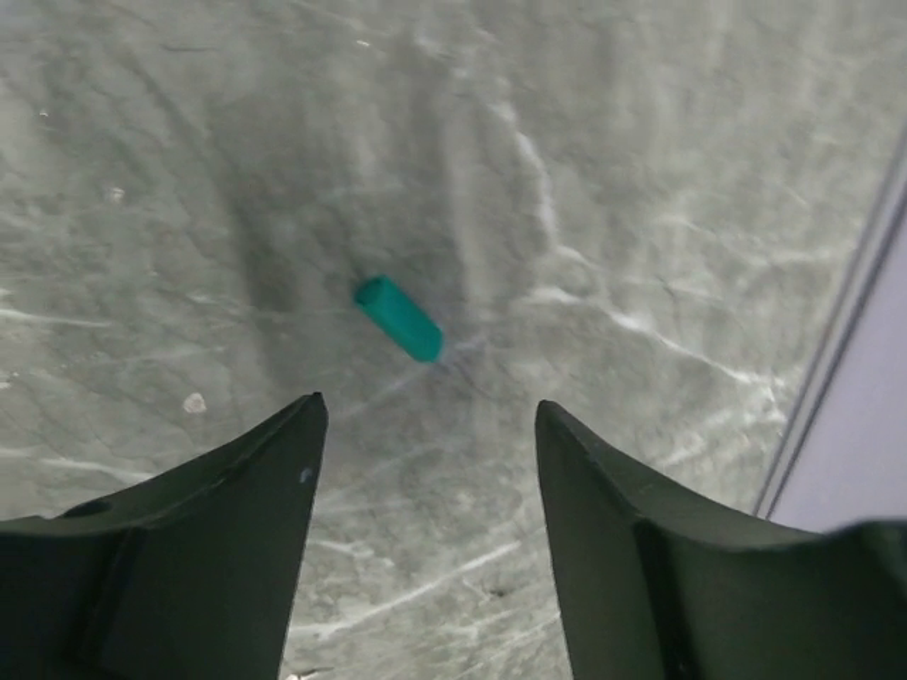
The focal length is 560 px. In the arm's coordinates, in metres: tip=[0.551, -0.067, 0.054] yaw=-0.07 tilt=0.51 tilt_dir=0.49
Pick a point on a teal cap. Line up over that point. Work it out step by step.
Teal cap: pixel (398, 319)
Where the gripper would land: (385, 339)
Gap right in the image ~ 0.002 m
Gap up in the image ~ 0.011 m
Image right, in the arm's axes = (cos(yaw), sin(yaw)) = (cos(-0.07), sin(-0.07)) = (0.998, -0.070)
Image up, in the arm's axes = (-sin(yaw), cos(yaw)) = (0.070, 0.998)
Move = gap right * image right + gap up * image up = 0.002 * (0.998, -0.070) + 0.011 * (0.070, 0.998) = (0.003, 0.011) m
Goal = tip + move = (0.551, -0.067) + (0.003, 0.011) = (0.554, -0.056) m
Distance to move = sqrt(0.003**2 + 0.011**2) = 0.011 m
Lined up before the move (within 0.02 m)? 0.011 < 0.02, so yes
